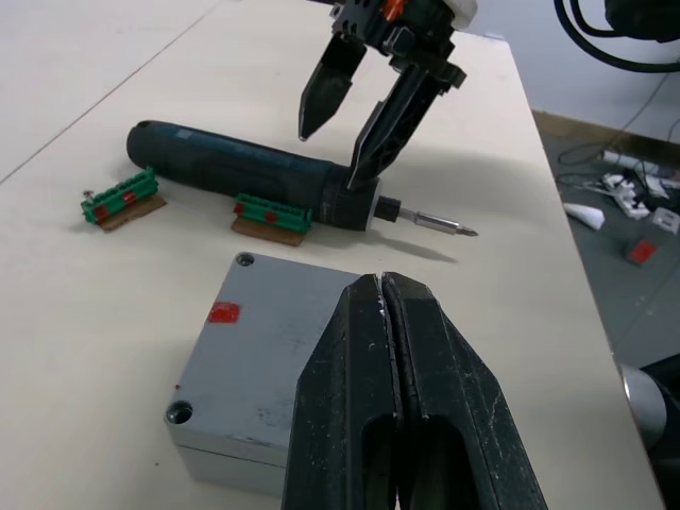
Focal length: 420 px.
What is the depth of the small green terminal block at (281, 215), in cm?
24.9
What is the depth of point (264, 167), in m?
0.244
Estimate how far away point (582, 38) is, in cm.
26.9
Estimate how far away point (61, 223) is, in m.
0.234
